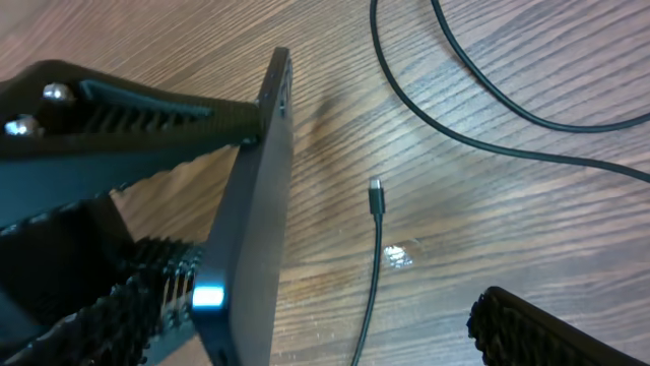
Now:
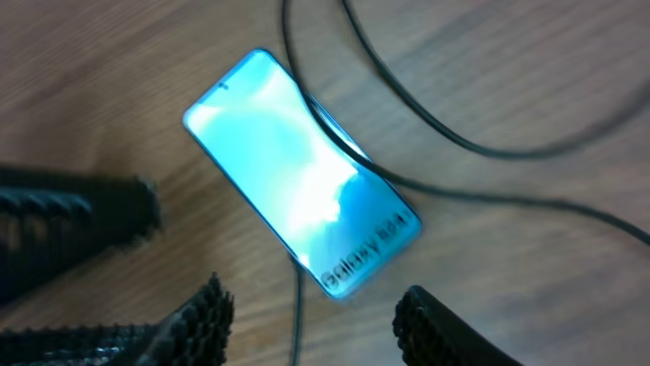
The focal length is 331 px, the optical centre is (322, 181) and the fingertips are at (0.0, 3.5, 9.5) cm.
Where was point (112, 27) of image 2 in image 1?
[237, 23]
